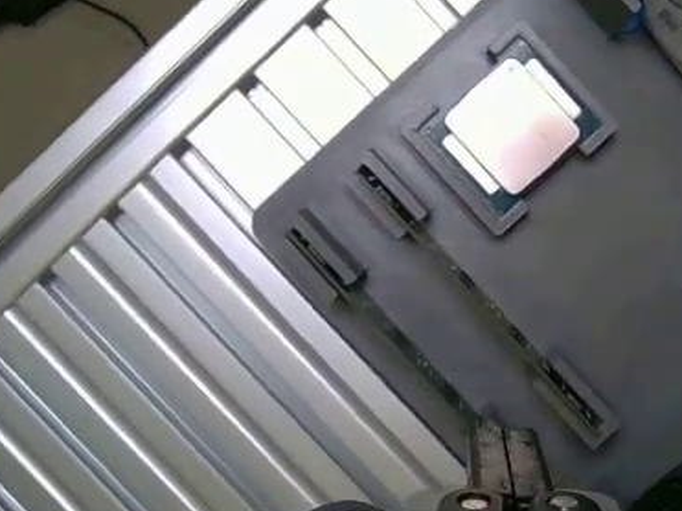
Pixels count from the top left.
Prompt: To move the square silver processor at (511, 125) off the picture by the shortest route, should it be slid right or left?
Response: right

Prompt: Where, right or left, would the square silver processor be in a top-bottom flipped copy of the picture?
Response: right

